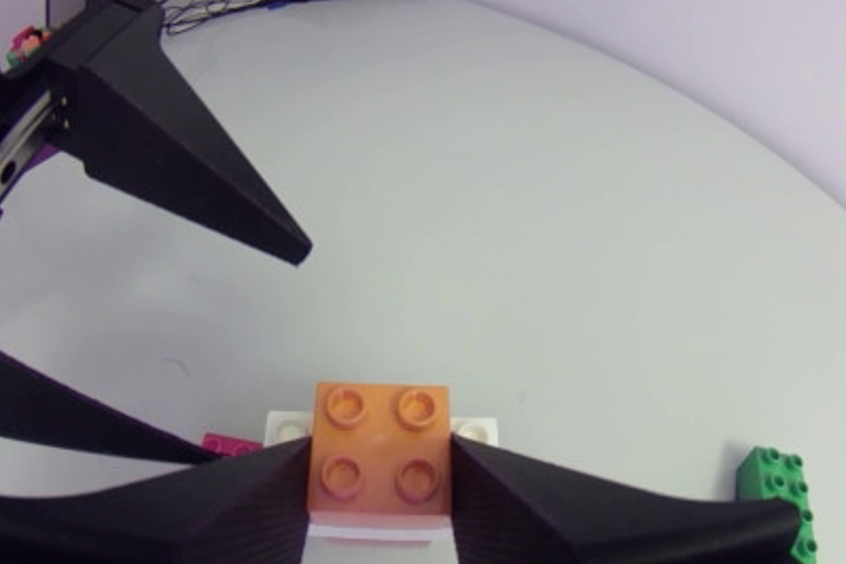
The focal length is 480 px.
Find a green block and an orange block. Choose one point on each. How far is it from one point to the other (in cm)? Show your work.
Green block: at (770, 476), depth ≈ 15.6 cm
Orange block: at (378, 486), depth ≈ 10.2 cm
Offset across the image ≈ 17.5 cm
Depth offset = 15.6 - 10.2 = 5.4 cm
Straight-line distance = √(offset across the image² + depth offset²) = √(17.5² + 5.4²) = 18.3 cm
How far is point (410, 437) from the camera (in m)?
0.107
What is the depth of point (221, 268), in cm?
29.1
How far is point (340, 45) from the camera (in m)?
0.528
